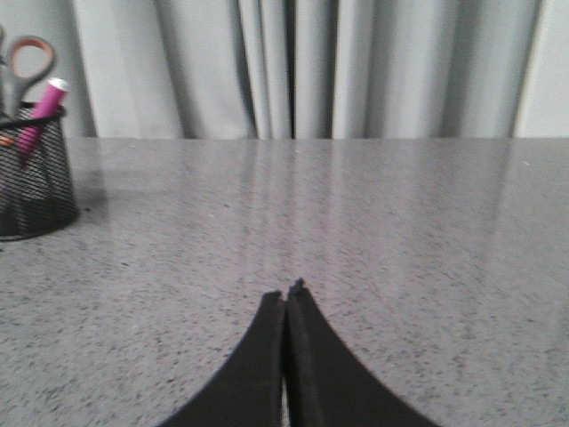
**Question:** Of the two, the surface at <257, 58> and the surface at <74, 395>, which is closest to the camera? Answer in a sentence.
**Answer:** Looking at the surface at <257, 58> and the surface at <74, 395>, the camera sits closer to the surface at <74, 395>.

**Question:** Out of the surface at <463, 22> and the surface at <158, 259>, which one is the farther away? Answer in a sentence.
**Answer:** Comparing the surface at <463, 22> with the surface at <158, 259>, the object at greater depth is the surface at <463, 22>.

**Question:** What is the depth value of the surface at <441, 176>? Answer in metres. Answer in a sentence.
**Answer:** The scene depth at the surface at <441, 176> is 0.491 m.

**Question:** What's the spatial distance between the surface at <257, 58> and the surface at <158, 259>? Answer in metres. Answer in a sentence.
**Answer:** In the real scene, the surface at <257, 58> and the surface at <158, 259> are separated by 0.406 m, point to point.

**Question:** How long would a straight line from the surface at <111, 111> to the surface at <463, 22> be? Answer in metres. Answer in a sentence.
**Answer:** The Euclidean distance from the surface at <111, 111> to the surface at <463, 22> measures 0.526 m.

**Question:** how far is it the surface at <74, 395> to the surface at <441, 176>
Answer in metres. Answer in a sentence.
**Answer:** As the crow flies, the surface at <74, 395> to the surface at <441, 176> is 0.412 m.

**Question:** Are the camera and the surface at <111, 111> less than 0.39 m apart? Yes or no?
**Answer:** No

